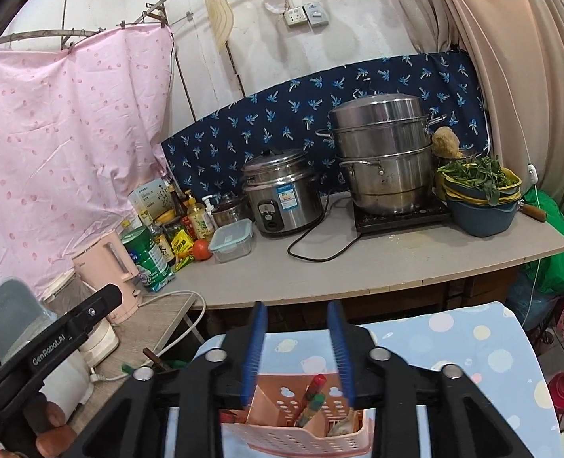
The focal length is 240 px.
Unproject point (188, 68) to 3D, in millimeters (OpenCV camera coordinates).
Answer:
(-481, -820, 985)

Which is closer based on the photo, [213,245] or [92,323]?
[92,323]

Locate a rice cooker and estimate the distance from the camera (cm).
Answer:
(281,197), 75.7 cm

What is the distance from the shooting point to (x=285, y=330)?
75.1 centimetres

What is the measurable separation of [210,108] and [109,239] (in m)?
0.799

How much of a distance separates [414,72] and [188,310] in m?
1.134

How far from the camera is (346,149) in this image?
0.628 metres

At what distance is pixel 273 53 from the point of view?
89.4cm

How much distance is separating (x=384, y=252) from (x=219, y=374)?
22.35 inches

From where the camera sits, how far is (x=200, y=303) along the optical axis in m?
0.606

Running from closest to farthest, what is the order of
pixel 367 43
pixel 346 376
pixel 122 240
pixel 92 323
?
1. pixel 346 376
2. pixel 92 323
3. pixel 122 240
4. pixel 367 43

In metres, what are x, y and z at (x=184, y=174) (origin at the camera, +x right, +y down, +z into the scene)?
(-0.490, -0.279, 1.144)

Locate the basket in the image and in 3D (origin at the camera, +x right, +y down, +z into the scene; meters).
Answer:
[295,437], at (0.010, 0.204, 0.177)

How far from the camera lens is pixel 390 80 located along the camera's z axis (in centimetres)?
75.0

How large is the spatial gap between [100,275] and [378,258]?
2.451 feet

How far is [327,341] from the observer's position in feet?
1.379

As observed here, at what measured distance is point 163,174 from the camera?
1.141 meters

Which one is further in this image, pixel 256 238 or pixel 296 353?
pixel 256 238

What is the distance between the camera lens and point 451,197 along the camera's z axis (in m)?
0.508
